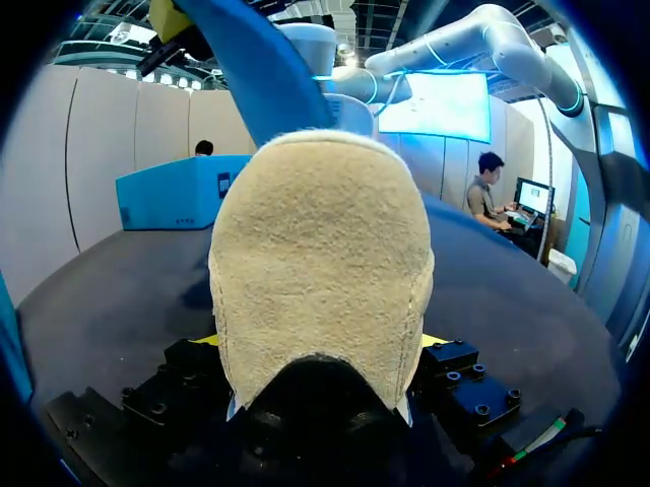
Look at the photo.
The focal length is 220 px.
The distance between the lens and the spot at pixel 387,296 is 0.056 m.
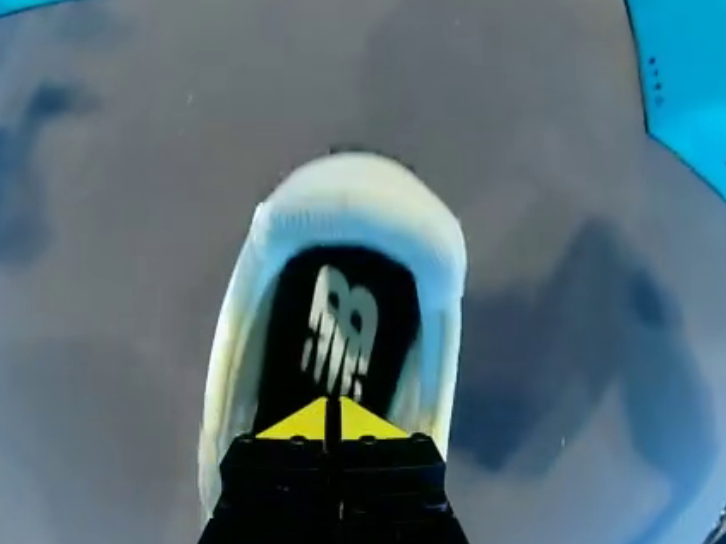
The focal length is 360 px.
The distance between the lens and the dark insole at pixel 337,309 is 0.128 m.
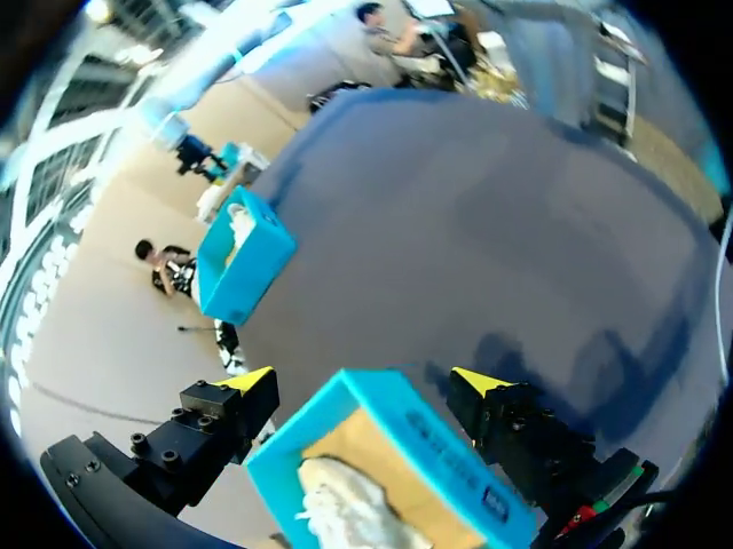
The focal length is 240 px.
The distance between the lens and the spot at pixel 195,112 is 1.422 m.
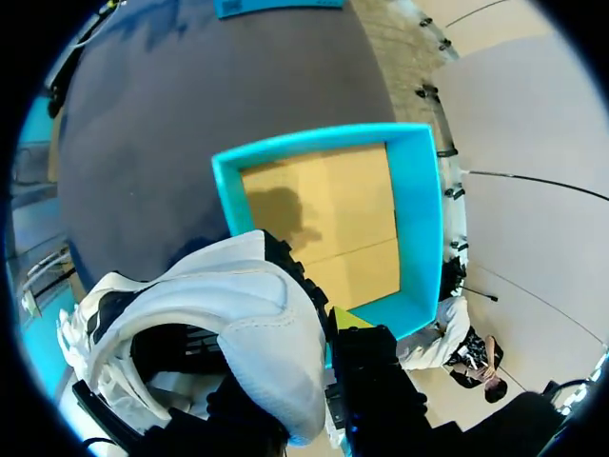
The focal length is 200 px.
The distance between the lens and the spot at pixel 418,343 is 1.260 m.
